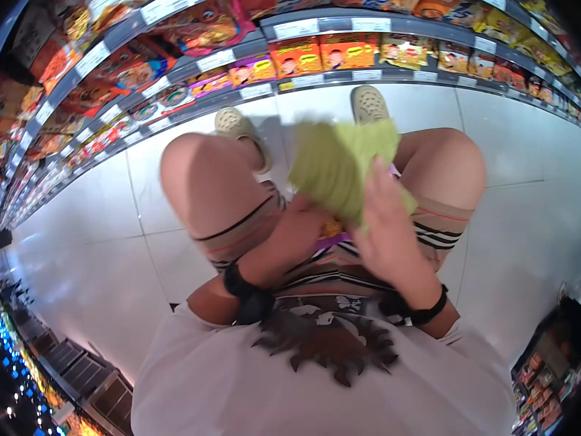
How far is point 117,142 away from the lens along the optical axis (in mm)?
693

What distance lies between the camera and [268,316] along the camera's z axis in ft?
1.05

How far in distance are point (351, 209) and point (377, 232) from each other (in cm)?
5.7

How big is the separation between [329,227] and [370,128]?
14.3 centimetres

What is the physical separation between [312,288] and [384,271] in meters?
0.17

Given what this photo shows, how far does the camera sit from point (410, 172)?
1.177 feet

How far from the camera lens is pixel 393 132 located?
268 mm

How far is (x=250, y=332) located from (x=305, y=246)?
140 millimetres

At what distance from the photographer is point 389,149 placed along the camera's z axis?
0.27 m

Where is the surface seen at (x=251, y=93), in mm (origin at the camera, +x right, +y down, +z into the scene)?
(-119, -396, 620)

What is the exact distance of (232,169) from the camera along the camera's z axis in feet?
1.27

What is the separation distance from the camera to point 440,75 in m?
0.51

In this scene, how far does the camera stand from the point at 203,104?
657mm

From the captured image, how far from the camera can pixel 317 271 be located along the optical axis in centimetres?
43.6

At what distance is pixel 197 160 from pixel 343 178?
227 mm

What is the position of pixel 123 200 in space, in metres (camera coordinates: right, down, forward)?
(-0.886, -0.097, 0.943)

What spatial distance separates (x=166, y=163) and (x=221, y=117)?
0.51 m

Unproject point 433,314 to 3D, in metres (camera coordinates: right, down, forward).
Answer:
(0.231, 0.152, 0.280)
